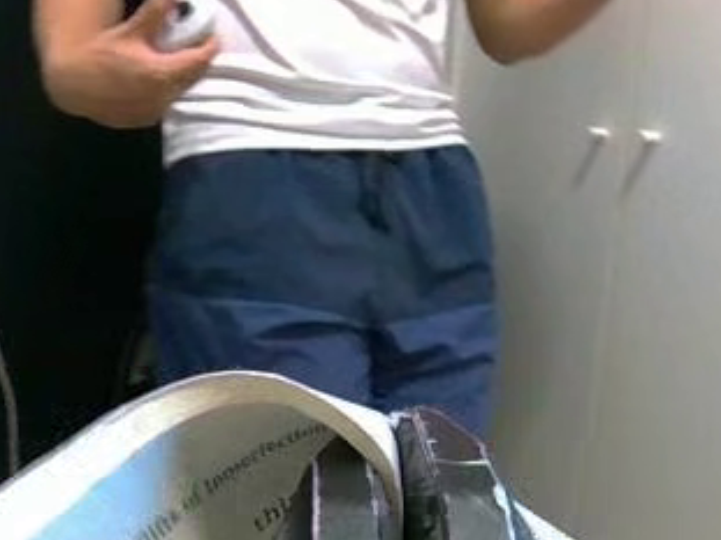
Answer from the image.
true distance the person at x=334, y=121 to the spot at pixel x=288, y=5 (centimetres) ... 12.8
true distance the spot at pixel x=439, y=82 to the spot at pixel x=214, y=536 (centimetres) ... 98.1
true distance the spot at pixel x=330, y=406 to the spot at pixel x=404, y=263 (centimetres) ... 90.7
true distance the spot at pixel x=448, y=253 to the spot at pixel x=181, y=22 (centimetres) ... 37.2
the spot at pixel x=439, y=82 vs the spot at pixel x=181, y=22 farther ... spot at pixel x=439, y=82
